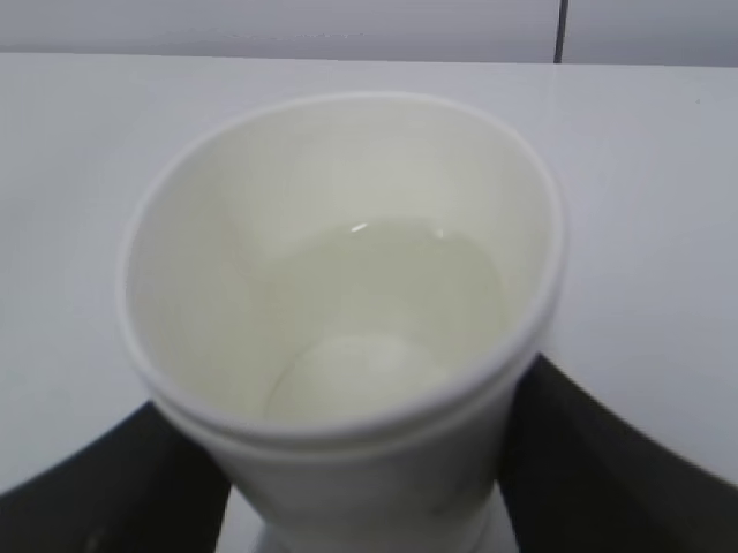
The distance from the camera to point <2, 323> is 21 centimetres.
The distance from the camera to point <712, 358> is 16 centimetres.
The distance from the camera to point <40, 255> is 23 centimetres.
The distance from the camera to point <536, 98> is 28 centimetres.
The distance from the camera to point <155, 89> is 34 centimetres.
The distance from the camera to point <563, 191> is 22 centimetres.
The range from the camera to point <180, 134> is 29 centimetres.
